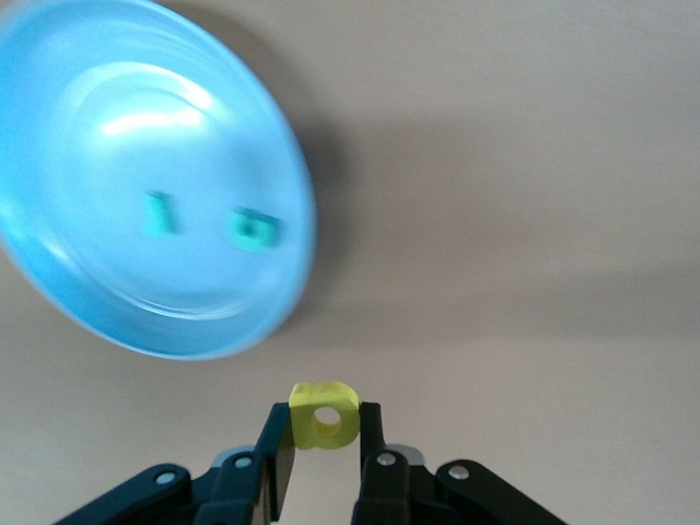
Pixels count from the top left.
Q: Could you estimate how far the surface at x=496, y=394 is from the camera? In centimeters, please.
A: About 25.7 centimetres
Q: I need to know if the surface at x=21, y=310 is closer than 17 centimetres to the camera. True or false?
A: False
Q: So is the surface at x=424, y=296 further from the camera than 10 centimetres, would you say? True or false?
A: True
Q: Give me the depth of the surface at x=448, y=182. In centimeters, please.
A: About 21.2 centimetres
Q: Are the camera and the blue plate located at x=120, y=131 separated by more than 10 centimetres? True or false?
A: True
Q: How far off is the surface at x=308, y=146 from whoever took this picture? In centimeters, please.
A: About 21.9 centimetres
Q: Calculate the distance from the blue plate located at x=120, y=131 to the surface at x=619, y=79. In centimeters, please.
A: About 24.8 centimetres
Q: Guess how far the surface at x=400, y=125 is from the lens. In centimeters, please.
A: About 20.6 centimetres
